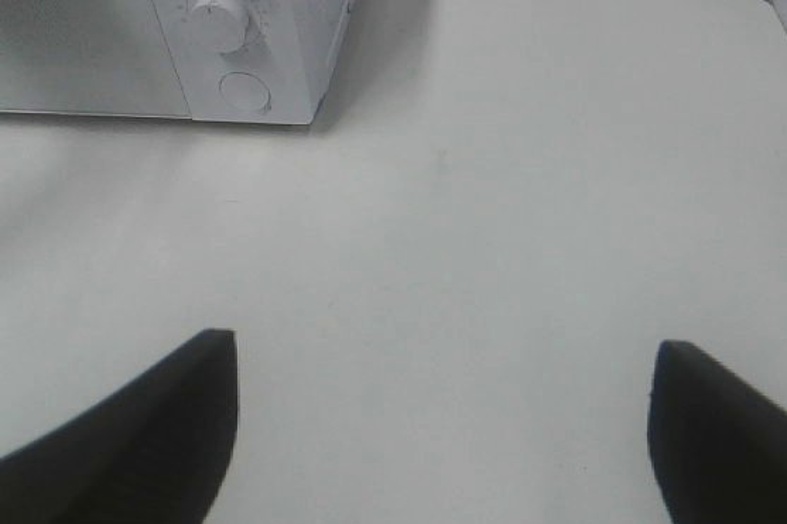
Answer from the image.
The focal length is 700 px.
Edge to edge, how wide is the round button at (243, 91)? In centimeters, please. Best guess: 3.5 centimeters.
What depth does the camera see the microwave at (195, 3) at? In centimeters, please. The depth is 46.0 centimeters.
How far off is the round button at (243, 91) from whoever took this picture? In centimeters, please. About 51.1 centimeters.
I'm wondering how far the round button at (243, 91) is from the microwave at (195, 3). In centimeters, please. About 7.2 centimeters.
